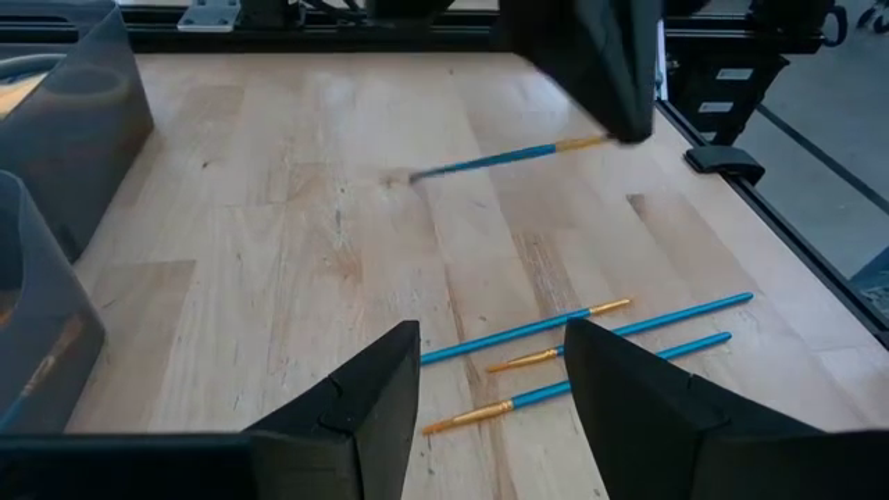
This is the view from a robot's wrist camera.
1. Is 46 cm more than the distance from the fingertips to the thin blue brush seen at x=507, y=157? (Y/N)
Y
